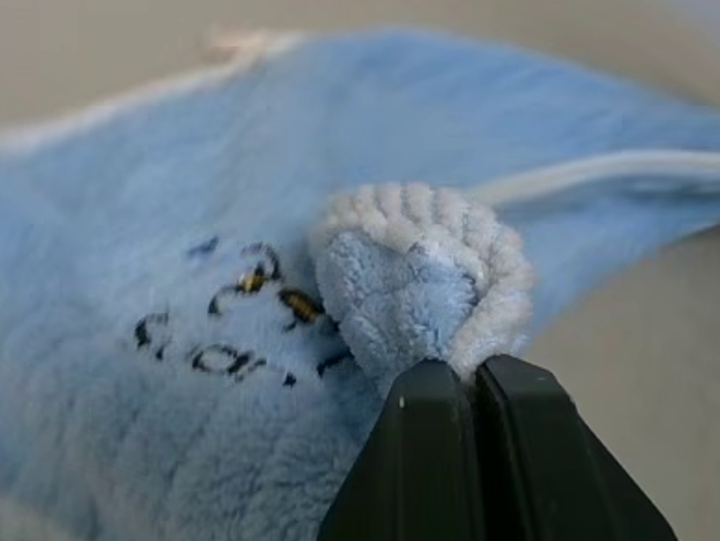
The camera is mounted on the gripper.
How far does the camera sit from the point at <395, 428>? That's 0.074 m.
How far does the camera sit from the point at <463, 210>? That's 0.130 m.
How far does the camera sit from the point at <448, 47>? That's 0.280 m.
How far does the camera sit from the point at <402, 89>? That's 0.263 m.
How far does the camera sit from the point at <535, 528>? That's 0.062 m.
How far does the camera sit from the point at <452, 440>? That's 0.071 m.
